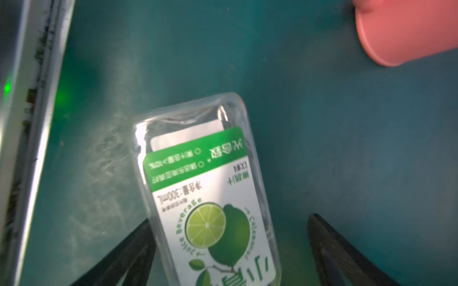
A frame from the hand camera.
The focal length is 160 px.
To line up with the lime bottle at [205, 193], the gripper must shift left.
